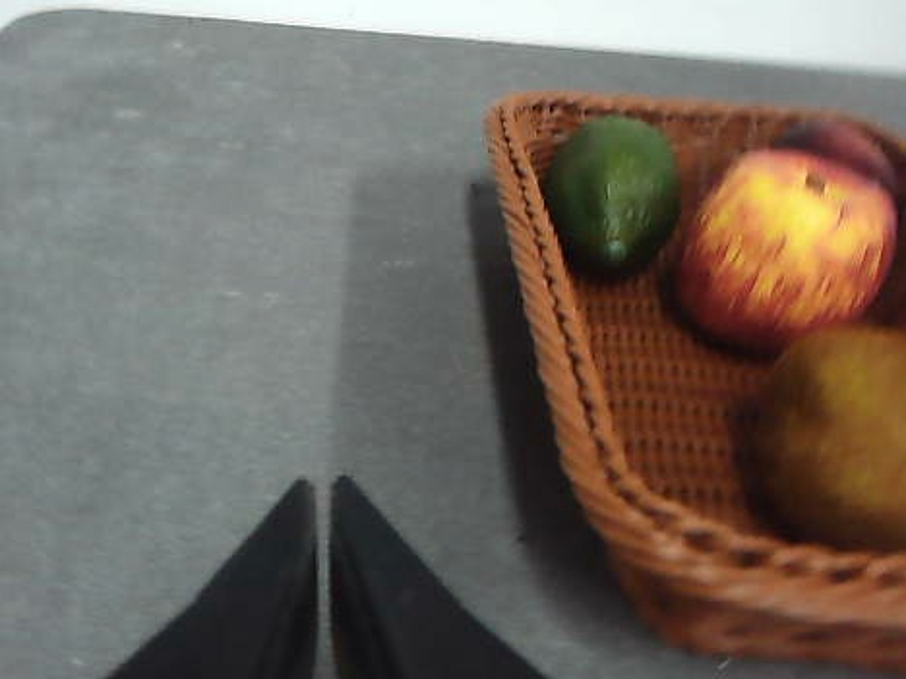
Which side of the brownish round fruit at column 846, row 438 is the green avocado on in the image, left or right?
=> left
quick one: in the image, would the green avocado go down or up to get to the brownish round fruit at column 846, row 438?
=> down
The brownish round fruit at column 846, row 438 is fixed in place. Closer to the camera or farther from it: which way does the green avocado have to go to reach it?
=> closer
